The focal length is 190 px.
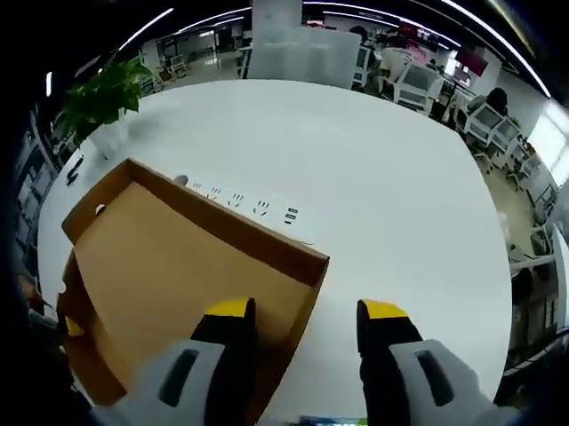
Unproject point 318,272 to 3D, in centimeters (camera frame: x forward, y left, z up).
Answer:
(12.7, -1.5, -3.9)

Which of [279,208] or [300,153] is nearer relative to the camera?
[279,208]

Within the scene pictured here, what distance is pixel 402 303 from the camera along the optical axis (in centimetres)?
18.6

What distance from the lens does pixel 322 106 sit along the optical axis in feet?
1.45

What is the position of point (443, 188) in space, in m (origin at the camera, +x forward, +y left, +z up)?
(0.293, -0.298, 0.059)

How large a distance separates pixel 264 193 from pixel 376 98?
1.851 ft

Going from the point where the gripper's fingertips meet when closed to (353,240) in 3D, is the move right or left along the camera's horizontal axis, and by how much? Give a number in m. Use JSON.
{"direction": "right", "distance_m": 0.061}

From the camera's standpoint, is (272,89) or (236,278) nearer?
(236,278)

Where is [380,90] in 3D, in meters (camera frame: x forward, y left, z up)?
(1.759, -1.026, 1.564)

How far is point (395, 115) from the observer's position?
0.45 m

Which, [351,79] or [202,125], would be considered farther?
[351,79]

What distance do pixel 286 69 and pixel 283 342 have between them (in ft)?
2.83

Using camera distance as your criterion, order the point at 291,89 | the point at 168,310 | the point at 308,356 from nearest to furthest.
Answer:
the point at 168,310 → the point at 308,356 → the point at 291,89

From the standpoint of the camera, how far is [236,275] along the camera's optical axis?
5.52 inches

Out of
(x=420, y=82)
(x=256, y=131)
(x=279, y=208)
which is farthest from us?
(x=420, y=82)

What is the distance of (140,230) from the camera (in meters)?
0.15

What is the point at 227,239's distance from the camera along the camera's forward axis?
15.3cm

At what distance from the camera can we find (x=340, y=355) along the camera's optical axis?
0.515 feet

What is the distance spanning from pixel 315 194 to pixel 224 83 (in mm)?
706

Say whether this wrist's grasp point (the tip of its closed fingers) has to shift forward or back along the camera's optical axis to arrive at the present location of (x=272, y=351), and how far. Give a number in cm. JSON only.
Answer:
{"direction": "back", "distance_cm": 2.1}

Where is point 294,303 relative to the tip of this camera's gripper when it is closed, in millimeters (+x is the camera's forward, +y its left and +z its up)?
(3, 13, -10)

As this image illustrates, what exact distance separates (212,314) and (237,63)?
5055mm

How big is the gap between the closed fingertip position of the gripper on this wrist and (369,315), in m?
0.05

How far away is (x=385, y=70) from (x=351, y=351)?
100.48 inches

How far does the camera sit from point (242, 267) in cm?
14.5

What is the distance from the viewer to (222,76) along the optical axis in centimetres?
273.7

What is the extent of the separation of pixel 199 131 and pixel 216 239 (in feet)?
1.15
